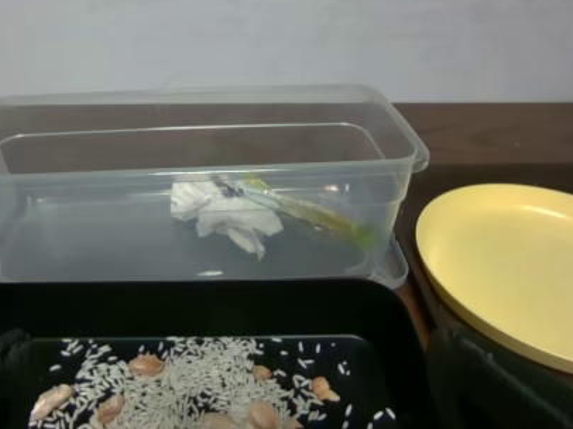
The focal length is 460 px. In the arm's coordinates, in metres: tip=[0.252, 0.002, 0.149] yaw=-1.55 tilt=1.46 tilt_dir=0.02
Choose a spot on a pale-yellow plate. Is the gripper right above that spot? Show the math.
Pale-yellow plate: pixel (555, 271)
Where the gripper would land: below the image
Gap right in the image ≈ 0.235 m
Gap up in the image ≈ 0.183 m
Image right, in the arm's axes = (cos(yaw), sin(yaw)) = (cos(-1.55), sin(-1.55)) = (0.021, -1.000)
Image up, in the arm's axes = (-sin(yaw), cos(yaw)) = (1.000, 0.021)
Move = gap right × image right + gap up × image up = 0.235 × (0.021, -1.000) + 0.183 × (1.000, 0.021) = (0.188, -0.231) m
Target = tip + move = (0.252, 0.002) + (0.188, -0.231) = (0.440, -0.229) m
Length of the move = √(0.188² + (-0.231)²) = 0.298 m
Lined up (within 0.02 m)? 0.298 ≥ 0.02, so no
